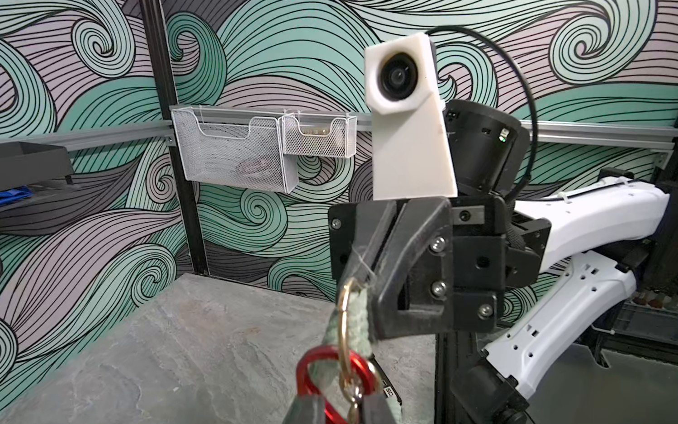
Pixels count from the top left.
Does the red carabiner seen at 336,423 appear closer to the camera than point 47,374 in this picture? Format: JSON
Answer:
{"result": true}
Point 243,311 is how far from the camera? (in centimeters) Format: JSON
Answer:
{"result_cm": 72.5}
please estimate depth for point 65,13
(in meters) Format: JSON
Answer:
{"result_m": 0.572}
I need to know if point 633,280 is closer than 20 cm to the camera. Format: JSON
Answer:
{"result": false}
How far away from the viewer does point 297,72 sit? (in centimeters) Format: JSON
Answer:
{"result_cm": 66.7}
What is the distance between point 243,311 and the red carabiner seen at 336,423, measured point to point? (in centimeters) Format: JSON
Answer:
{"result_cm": 70.7}
